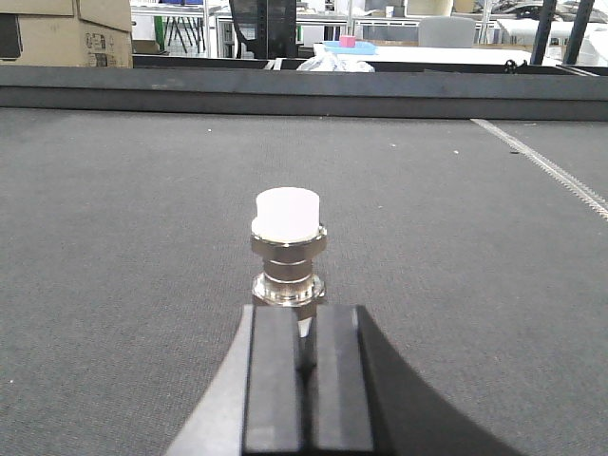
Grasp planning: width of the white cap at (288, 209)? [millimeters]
Roughly 38 millimeters.
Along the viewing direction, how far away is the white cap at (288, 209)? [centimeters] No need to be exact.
Its depth is about 28 centimeters.
